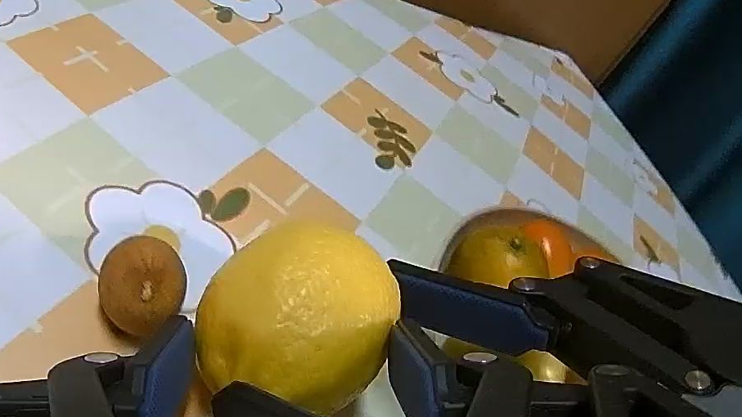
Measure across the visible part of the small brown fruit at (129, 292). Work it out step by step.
Real span ≈ 3.0 cm
Opposite edges: (102, 315), (178, 253)
Apparent span = √((178 − 102)² + (315 − 253)²) = 98 px
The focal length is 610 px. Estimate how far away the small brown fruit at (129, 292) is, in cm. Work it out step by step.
Distance from the camera = focal length × real span / apparent span = 610 × 3.0 / 98 = 18.7 cm
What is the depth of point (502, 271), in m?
0.222
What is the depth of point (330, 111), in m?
0.317
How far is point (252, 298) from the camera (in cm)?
14.9
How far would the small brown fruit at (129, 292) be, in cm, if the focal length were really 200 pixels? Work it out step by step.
Distance from the camera = focal length × real span / apparent span = 200 × 3.0 / 98 = 6.1 cm
